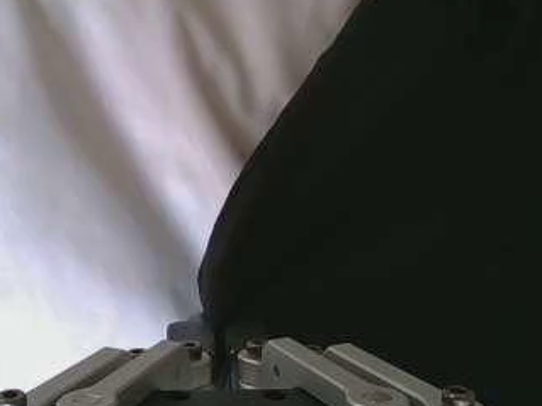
Query: Could you estimate how far the point at (345,102) is from the camera in meters?
Result: About 0.35 m
Query: What's the depth of the T-shirt at (444,236) in this frame in meters?
Result: About 0.37 m
Query: Find the depth of the point at (129,175). In meters, please.
Result: About 0.28 m
Query: From the camera's point of view, is the point at (522,191) or the point at (371,116) farther away?
Result: The point at (522,191)
